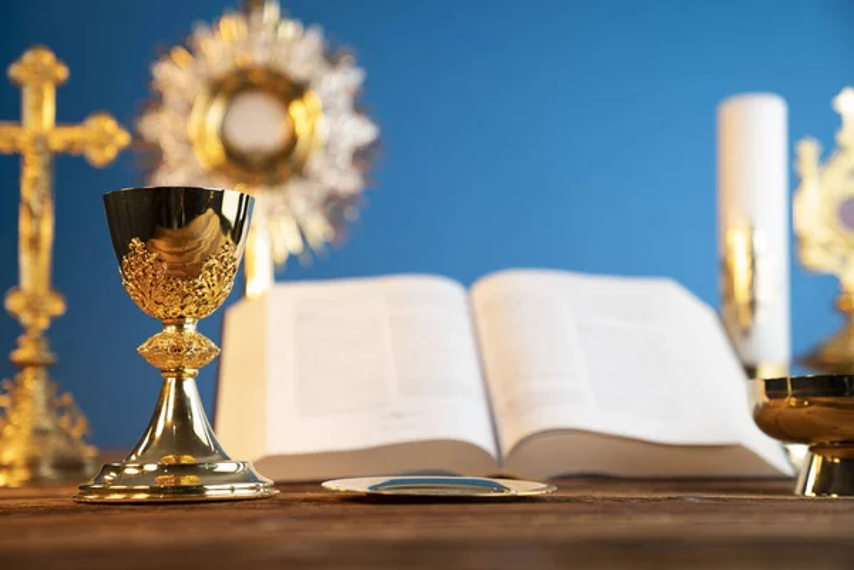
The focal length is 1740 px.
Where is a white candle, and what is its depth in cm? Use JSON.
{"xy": [760, 215], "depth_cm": 177.0}
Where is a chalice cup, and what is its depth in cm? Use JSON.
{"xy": [177, 295], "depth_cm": 111.3}
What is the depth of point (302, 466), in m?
1.359
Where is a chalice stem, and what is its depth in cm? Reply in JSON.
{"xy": [178, 399], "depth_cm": 111.2}
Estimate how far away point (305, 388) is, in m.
1.451
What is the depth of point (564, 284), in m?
1.625
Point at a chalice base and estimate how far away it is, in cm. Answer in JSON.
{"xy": [174, 483], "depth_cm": 107.1}
